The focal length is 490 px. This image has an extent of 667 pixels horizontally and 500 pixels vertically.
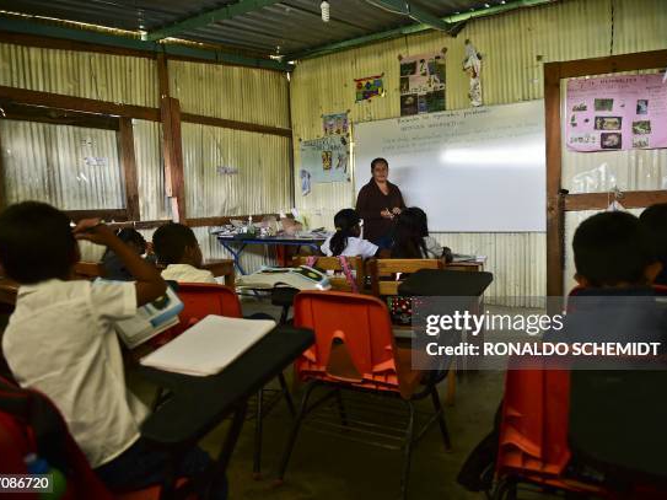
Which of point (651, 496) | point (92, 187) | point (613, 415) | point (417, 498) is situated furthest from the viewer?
point (92, 187)

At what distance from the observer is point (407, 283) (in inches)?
68.6

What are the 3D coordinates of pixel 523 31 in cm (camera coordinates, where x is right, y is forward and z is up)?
(179, 453, 205)

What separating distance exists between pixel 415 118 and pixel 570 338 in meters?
4.35

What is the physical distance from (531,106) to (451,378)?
3086 millimetres

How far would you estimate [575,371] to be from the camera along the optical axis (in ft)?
3.12

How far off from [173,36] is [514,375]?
15.5 ft

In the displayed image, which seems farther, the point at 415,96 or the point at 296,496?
the point at 415,96

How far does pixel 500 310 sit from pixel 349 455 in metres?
3.00

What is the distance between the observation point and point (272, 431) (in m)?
2.39

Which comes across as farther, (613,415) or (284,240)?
(284,240)

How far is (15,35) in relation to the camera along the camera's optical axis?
12.8 feet

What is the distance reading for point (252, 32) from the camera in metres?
5.02

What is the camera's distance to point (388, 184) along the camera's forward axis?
477cm

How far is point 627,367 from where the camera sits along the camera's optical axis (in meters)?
1.03

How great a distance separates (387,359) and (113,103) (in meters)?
4.00

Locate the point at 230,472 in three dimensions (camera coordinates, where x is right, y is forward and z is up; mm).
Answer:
(-430, 2043, -928)

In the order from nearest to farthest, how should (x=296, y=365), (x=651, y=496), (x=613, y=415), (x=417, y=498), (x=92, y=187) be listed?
(x=613, y=415), (x=651, y=496), (x=417, y=498), (x=296, y=365), (x=92, y=187)

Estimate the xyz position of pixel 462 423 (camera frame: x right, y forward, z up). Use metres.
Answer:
(0.63, 2.37, -0.85)

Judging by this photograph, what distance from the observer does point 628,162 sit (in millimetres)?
4257

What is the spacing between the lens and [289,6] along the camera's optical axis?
4349 mm

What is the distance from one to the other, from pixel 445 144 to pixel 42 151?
373cm
